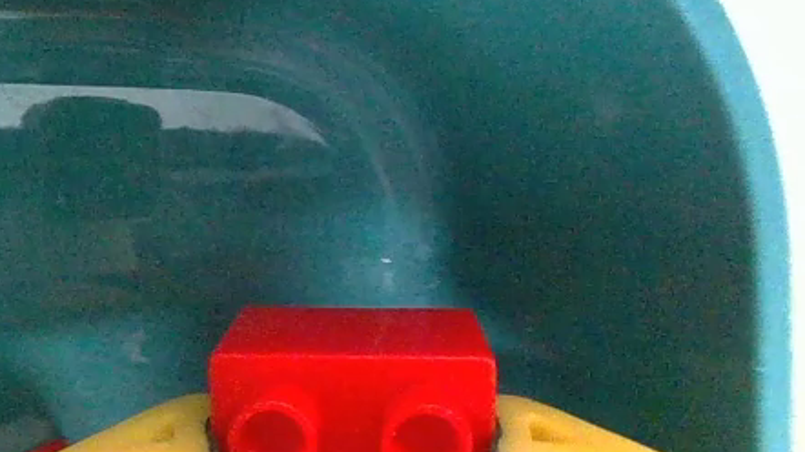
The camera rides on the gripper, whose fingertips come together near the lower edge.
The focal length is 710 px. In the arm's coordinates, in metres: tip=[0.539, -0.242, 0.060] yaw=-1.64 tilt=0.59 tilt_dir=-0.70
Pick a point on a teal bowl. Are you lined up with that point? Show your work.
Teal bowl: at (348, 51)
Going straight down, the gripper lands at: (351, 437)
Gap right in the image ≈ 0.007 m
Gap up in the image ≈ 0.055 m
Image right, in the arm's axes = (cos(yaw), sin(yaw)) = (cos(-1.64), sin(-1.64)) = (-0.069, -0.998)
Image up, in the arm's axes = (-sin(yaw), cos(yaw)) = (0.998, -0.069)
Move = gap right × image right + gap up × image up = 0.007 × (-0.069, -0.998) + 0.055 × (0.998, -0.069) = (0.054, -0.011) m
Target = tip + move = (0.539, -0.242) + (0.054, -0.011) = (0.593, -0.253) m
Distance to move = √(0.054² + (-0.011)²) = 0.055 m
Lined up (within 0.02 m)? 0.055 ≥ 0.02, so no
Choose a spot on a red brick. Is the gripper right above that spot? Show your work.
Red brick: at (352, 423)
Going straight down, the gripper lands at: (351, 437)
Gap right in the image ≈ -0.005 m
Gap up in the image ≈ 0.007 m
Image right, in the arm's axes = (cos(yaw), sin(yaw)) = (cos(-1.64), sin(-1.64)) = (-0.069, -0.998)
Image up, in the arm's axes = (-sin(yaw), cos(yaw)) = (0.998, -0.069)
Move = gap right × image right + gap up × image up = -0.005 × (-0.069, -0.998) + 0.007 × (0.998, -0.069) = (0.007, 0.005) m
Target = tip + move = (0.539, -0.242) + (0.007, 0.005) = (0.546, -0.237) m
Distance to move = √(0.007² + 0.005²) = 0.009 m
Lined up (within 0.02 m)? 0.009 < 0.02, so yes
